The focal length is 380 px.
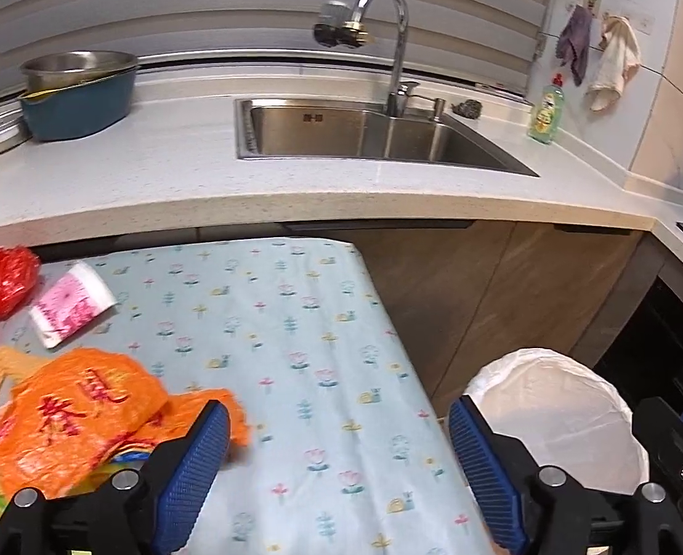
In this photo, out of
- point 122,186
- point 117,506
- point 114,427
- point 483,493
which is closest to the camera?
point 117,506

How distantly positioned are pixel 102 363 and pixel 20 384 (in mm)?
65

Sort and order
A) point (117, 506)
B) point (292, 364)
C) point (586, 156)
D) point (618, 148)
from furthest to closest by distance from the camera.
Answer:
point (586, 156), point (618, 148), point (292, 364), point (117, 506)

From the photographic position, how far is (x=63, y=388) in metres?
0.18

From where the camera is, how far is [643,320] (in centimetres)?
77.9

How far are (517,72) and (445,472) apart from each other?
1.27 meters

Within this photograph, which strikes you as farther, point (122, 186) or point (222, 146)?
point (222, 146)

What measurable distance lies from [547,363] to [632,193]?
779 millimetres

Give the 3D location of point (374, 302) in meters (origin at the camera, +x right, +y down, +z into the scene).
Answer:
(0.036, 0.027, 0.411)

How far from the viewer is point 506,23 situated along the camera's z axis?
36.32 inches

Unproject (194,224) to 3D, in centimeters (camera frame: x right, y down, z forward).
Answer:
(-18.0, -6.7, 44.1)

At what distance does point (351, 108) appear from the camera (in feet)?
2.92

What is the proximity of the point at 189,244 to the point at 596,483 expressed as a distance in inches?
24.12

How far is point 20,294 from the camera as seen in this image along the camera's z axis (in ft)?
1.05

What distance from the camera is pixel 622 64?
68.0 centimetres

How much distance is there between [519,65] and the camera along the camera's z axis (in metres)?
1.03

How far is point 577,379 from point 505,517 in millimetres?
424

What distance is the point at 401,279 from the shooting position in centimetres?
61.9

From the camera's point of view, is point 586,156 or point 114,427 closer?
point 114,427

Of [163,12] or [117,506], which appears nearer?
[117,506]

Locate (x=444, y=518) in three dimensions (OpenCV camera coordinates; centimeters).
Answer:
(7.7, 17.5, 23.0)

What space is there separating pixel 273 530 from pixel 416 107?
993 mm

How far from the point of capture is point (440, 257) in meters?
0.61
